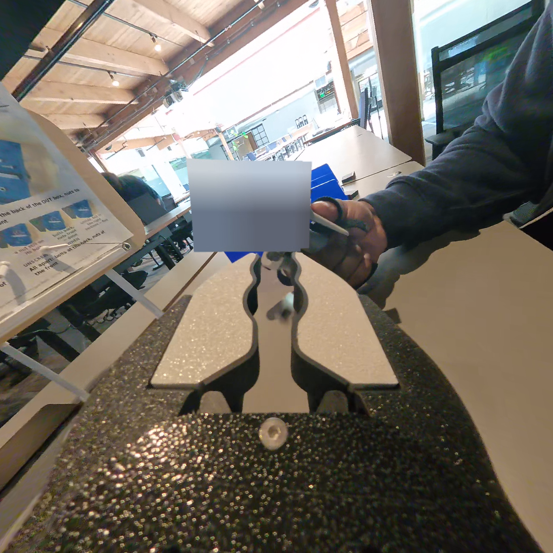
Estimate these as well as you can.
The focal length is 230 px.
the stand at <45, 224> distance from lens = 0.29 m
farther item, the spot at pixel <49, 354> vs the spot at pixel <86, 84> = the spot at pixel <86, 84>
the spot at pixel <508, 497> or the spot at pixel <292, 458> farther away = the spot at pixel <508, 497>
camera-to-spot at pixel <442, 38> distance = 3.12 m
